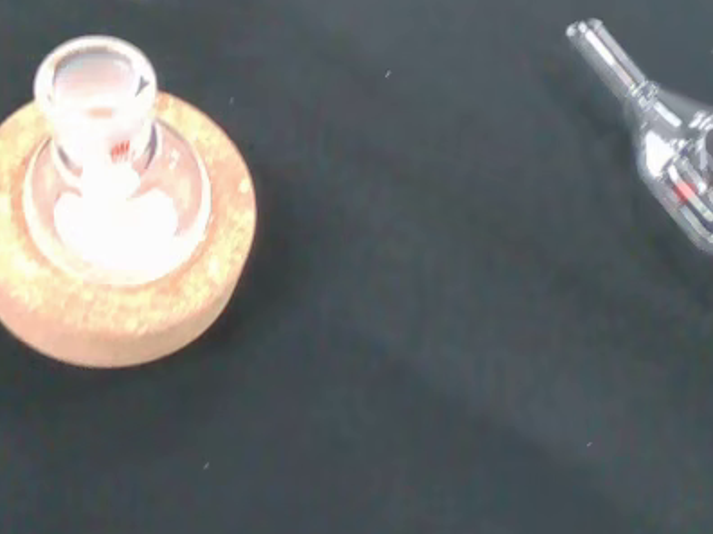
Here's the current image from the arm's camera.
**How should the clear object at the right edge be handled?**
Gently, as it looks fragile

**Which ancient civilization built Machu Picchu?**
The Inca

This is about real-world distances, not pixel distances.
**How much distance lies between pixel (42, 351) and pixel (229, 497), point to point?**
Approx. 6.8 centimeters.

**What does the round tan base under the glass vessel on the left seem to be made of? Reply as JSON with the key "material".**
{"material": "cork"}

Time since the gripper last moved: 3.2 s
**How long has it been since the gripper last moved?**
3.2 seconds

**Next, the distance between pixel (348, 398) and the small flask seen at (108, 162).**
Approx. 11.4 centimeters.

**How far is pixel (207, 182) from where the picture was taken?**
Approx. 31.9 centimeters.

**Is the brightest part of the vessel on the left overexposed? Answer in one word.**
Yes

**Estimate the camera's range to the small flask seen at (108, 162).**
Approx. 27.0 centimeters.

